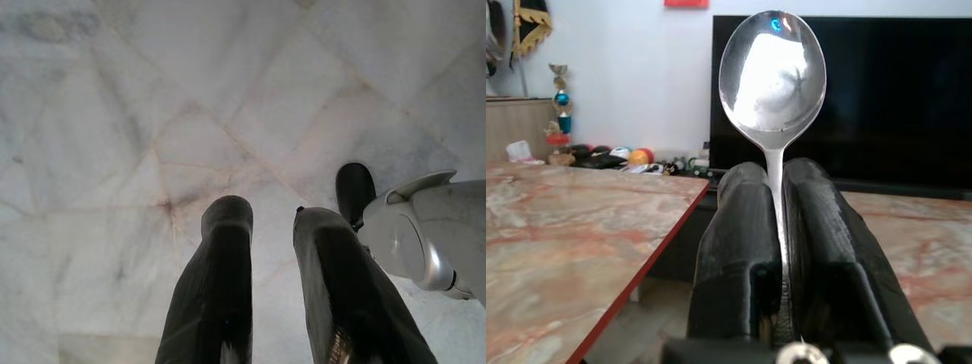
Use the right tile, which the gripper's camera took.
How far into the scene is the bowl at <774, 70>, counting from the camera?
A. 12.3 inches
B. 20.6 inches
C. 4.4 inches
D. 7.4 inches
C
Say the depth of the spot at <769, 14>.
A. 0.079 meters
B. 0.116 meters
B
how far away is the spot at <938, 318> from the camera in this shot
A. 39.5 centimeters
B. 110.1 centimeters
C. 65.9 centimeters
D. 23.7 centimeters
A
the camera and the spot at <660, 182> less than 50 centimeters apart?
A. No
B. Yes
A
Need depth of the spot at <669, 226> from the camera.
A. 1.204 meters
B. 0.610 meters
B
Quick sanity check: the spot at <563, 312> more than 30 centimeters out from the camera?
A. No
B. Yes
B
